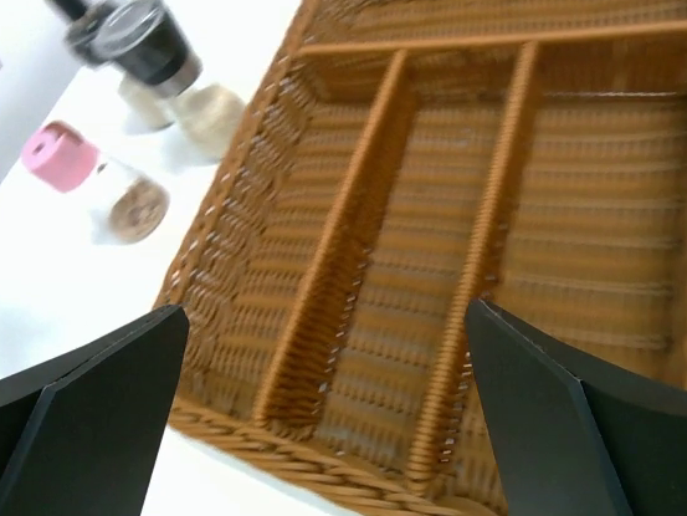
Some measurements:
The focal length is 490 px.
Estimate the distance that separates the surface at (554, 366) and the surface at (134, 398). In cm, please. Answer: Roughly 9.1 centimetres.
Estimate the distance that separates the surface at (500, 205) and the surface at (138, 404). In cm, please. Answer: Roughly 20.8 centimetres.
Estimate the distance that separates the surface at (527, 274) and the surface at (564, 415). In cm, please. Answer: Roughly 20.5 centimetres.
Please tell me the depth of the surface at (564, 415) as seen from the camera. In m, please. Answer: Roughly 0.084 metres.
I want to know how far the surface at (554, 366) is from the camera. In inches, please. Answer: Roughly 3.6 inches.
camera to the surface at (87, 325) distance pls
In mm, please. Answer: Roughly 419 millimetres.
